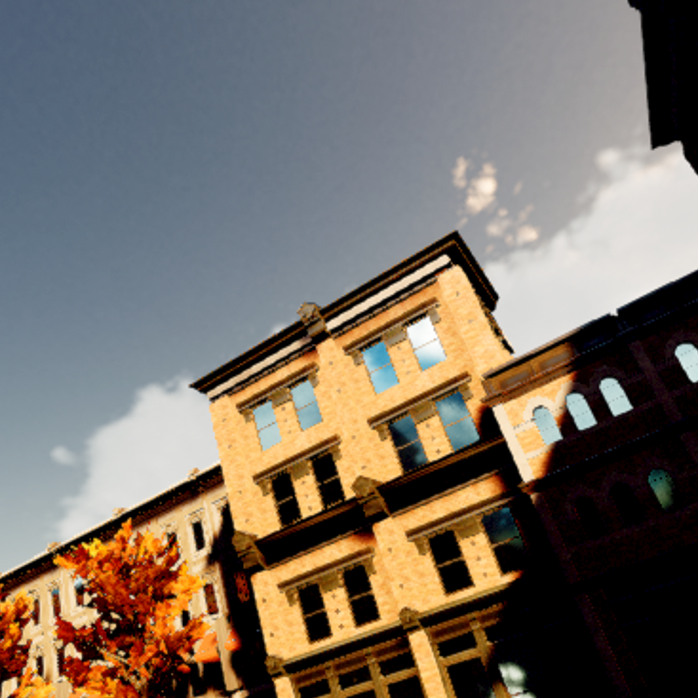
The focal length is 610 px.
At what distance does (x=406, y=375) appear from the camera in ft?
68.1

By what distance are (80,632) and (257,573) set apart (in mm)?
6049

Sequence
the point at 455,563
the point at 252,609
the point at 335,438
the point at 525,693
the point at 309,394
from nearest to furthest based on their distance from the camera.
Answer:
the point at 525,693 < the point at 455,563 < the point at 335,438 < the point at 309,394 < the point at 252,609

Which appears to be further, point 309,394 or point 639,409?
point 309,394

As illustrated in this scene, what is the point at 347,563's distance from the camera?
19210mm

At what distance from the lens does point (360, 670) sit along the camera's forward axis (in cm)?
1796

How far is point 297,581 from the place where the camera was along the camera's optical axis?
65.0ft

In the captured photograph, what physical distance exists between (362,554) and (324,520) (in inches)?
67.6

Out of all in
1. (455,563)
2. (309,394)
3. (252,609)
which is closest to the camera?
(455,563)

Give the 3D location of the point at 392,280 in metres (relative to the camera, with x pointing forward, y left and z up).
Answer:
(21.79, -1.52, 2.33)

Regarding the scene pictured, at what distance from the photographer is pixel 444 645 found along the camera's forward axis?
17108 mm

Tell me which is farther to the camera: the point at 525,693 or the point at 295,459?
the point at 295,459

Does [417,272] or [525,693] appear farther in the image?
[417,272]

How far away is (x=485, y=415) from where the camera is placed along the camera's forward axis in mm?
18987

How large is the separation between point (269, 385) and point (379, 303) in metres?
5.28

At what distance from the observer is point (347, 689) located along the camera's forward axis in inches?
703

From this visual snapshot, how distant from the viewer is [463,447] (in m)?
18.2

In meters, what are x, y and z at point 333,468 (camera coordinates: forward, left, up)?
(20.86, 0.53, -4.21)

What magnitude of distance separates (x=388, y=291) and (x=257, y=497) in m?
8.80

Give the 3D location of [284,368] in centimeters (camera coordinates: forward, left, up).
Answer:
(2321, 248, -79)

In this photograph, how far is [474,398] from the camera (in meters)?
19.4

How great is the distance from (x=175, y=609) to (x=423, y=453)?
1039cm

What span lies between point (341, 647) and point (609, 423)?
1037 cm
